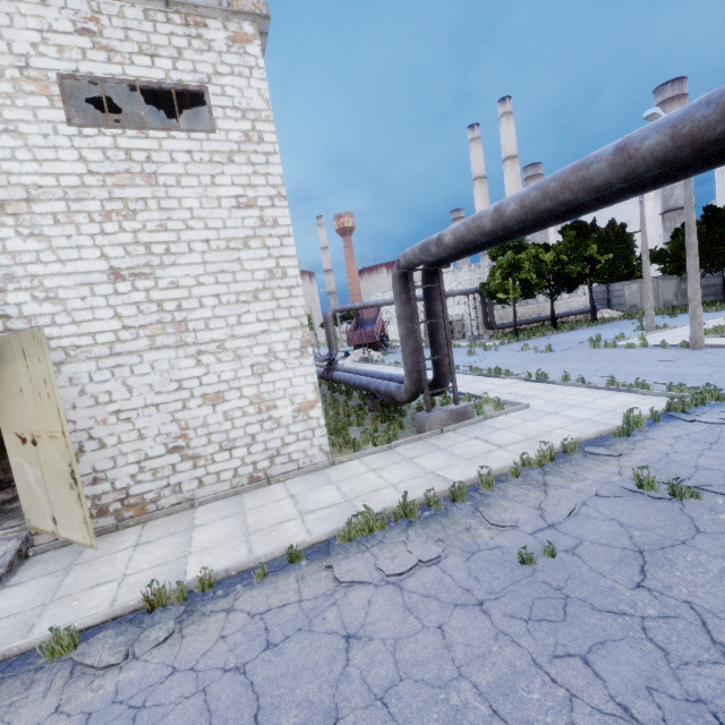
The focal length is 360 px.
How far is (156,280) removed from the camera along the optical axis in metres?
8.16

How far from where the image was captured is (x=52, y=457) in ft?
20.8

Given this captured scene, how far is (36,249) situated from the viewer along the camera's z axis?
736 cm

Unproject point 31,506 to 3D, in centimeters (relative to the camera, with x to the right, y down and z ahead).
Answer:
(-654, 285, 716)

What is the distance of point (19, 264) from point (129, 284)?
1902mm

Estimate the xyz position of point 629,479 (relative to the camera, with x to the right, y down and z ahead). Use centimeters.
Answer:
(477, 210, 648)

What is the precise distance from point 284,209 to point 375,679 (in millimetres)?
9188

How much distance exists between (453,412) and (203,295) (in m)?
7.51

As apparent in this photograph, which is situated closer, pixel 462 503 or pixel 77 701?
pixel 77 701

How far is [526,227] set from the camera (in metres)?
7.42

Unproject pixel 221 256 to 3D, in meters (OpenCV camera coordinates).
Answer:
(-3.36, -2.53, 8.65)

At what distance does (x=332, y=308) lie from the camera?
30641 millimetres

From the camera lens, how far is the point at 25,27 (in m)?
7.15

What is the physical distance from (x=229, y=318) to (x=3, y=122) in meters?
5.51

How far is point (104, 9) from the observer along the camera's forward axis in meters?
7.61

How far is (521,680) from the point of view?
11.1ft

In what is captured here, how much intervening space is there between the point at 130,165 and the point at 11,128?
2032 millimetres

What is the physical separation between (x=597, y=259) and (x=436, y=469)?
31.3 m

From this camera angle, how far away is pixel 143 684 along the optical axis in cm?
395

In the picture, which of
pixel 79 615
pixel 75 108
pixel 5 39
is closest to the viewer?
pixel 79 615

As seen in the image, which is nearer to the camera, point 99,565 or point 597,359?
point 99,565

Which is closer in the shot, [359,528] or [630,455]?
[359,528]

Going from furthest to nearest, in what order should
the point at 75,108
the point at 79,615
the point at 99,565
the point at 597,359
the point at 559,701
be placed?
1. the point at 597,359
2. the point at 75,108
3. the point at 99,565
4. the point at 79,615
5. the point at 559,701
